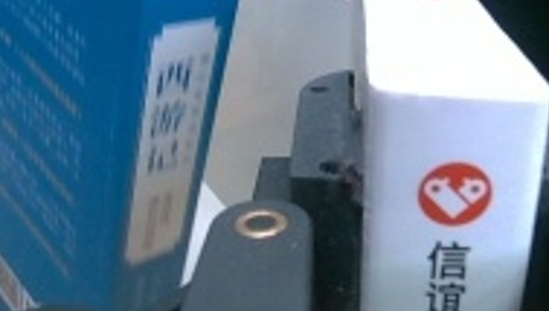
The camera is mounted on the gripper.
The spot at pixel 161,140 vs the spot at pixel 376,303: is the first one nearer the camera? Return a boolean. False
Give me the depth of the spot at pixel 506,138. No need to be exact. The depth is 6 cm.
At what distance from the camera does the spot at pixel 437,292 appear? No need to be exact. 7 cm or so.
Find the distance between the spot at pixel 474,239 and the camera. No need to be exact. It's 7 cm away.
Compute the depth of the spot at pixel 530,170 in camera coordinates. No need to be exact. The spot at pixel 530,170 sits about 7 cm away.
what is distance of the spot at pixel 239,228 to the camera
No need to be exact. It's 7 cm away.
